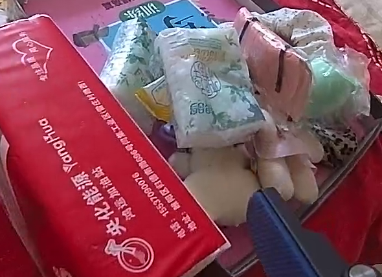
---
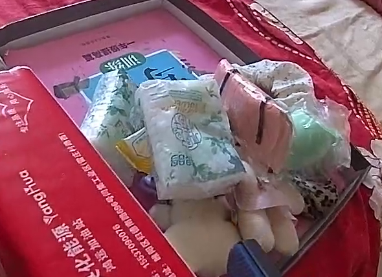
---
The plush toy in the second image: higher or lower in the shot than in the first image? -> lower
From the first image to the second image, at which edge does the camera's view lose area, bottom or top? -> bottom
